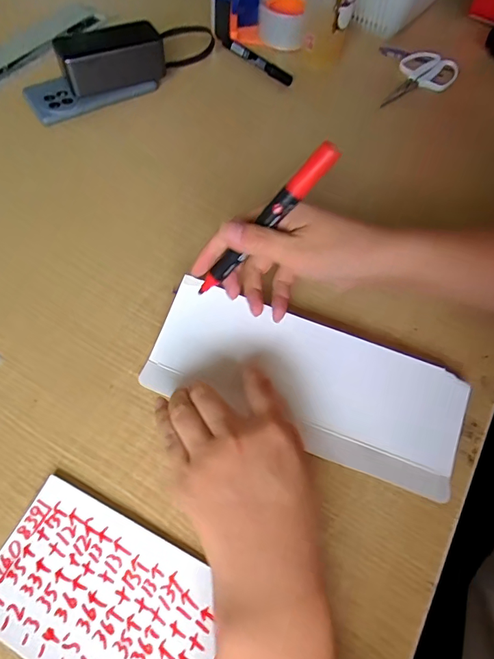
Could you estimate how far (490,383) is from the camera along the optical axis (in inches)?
15.47

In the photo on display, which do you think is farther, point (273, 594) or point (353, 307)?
point (353, 307)

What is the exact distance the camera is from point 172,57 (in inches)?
27.83

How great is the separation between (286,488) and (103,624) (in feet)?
0.566

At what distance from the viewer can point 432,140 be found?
1.010 meters

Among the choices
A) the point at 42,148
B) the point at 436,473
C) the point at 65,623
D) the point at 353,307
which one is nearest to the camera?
the point at 65,623

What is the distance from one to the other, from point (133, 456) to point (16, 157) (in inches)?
15.86

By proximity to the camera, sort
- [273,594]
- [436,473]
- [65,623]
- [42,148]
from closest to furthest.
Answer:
[273,594]
[65,623]
[436,473]
[42,148]

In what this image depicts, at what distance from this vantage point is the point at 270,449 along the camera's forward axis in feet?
0.901

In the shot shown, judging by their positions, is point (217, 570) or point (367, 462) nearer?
point (217, 570)

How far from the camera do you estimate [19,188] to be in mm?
490

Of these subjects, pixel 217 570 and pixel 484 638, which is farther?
pixel 484 638

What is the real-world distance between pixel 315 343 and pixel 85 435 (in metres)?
0.222

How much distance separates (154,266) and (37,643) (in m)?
0.328

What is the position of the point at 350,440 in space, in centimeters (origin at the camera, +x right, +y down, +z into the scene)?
(9.2, 9.9, 35.8)

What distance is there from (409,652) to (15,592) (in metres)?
0.293

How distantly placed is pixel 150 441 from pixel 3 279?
237 millimetres

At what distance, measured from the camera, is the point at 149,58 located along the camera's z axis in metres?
0.525

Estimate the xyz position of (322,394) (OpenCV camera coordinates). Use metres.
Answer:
(0.070, 0.061, 0.374)

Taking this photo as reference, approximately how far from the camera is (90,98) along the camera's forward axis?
52.7cm

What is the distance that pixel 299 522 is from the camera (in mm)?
255

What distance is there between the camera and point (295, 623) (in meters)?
0.230

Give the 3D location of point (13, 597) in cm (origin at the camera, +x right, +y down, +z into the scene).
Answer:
(-17.2, 19.7, 29.6)
